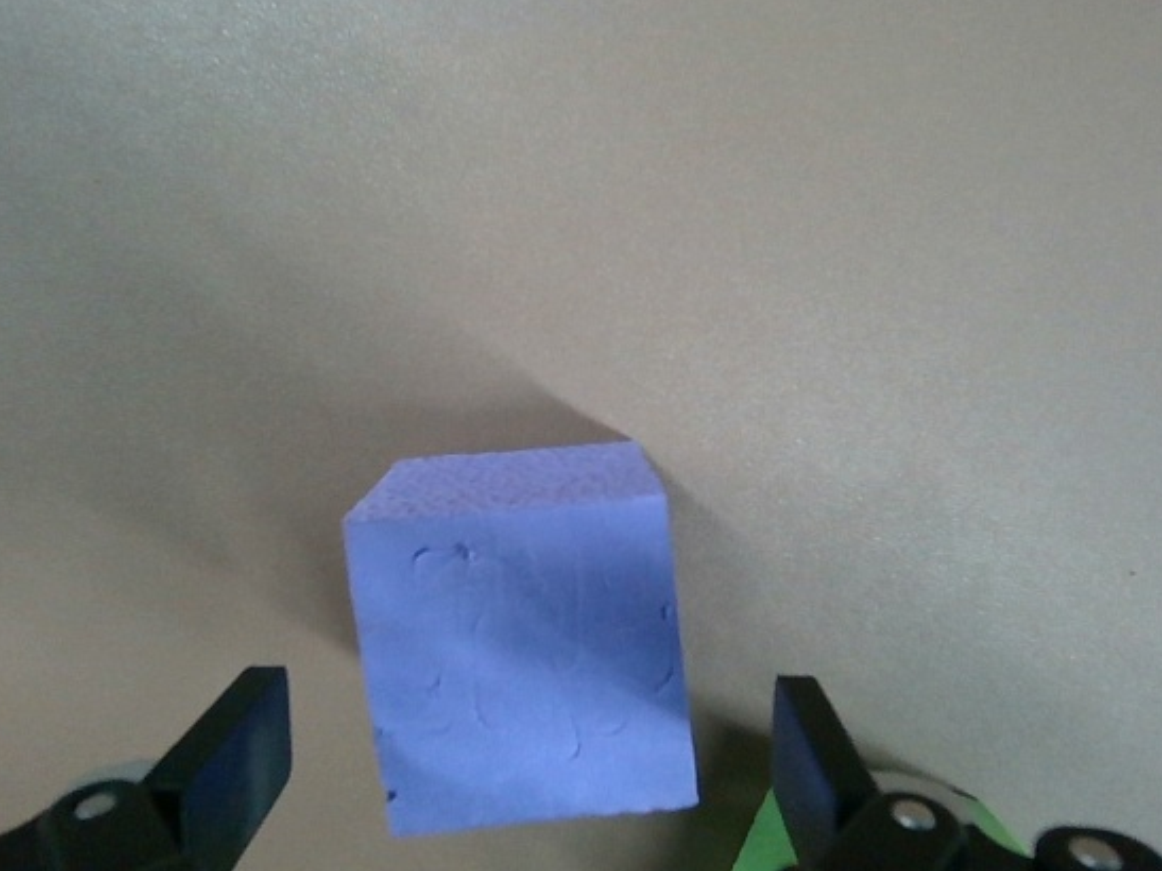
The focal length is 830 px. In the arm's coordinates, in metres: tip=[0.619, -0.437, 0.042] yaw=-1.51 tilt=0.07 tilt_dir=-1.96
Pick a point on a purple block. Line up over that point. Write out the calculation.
Purple block: at (532, 636)
Where the gripper would land: (532, 715)
Error right in the image ≈ 0.001 m
Error up in the image ≈ 0.023 m
Image right, in the arm's axes = (cos(yaw), sin(yaw)) = (cos(-1.51), sin(-1.51)) = (0.061, -0.998)
Image up, in the arm's axes = (-sin(yaw), cos(yaw)) = (0.998, 0.061)
Move = error right × image right + error up × image up = 0.001 × (0.061, -0.998) + 0.023 × (0.998, 0.061) = (0.023, 0.000) m
Target = tip + move = (0.619, -0.437) + (0.023, 0.000) = (0.642, -0.437) m
Distance to move = √(0.023² + 0.000²) = 0.023 m
Lined up to begin with (within 0.02 m)? 0.023 ≥ 0.02, so no
